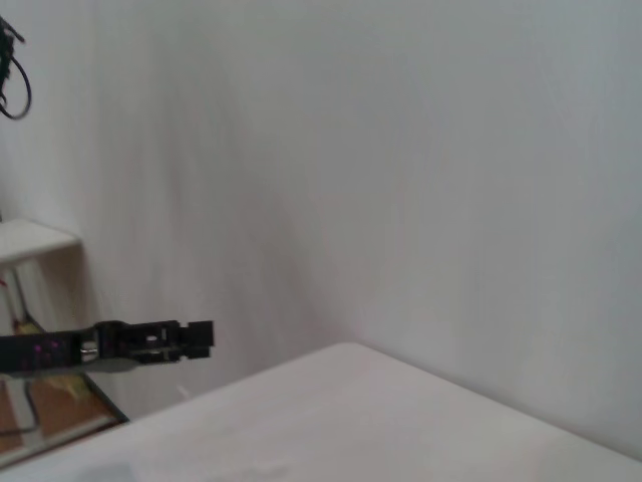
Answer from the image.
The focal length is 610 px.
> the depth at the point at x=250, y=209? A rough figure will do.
38 inches
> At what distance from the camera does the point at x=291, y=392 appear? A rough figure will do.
28 inches
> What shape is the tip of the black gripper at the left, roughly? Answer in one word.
Rectangular
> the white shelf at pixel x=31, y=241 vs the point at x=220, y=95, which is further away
the white shelf at pixel x=31, y=241
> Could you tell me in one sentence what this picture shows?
A black gripper reaches in from the left beside an empty white tabletop, with plain pale walls behind it and part of another white piece of furniture at the left edge.
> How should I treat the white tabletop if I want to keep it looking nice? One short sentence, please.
Wipe it gently with a soft cloth and avoid dragging anything sharp across it.
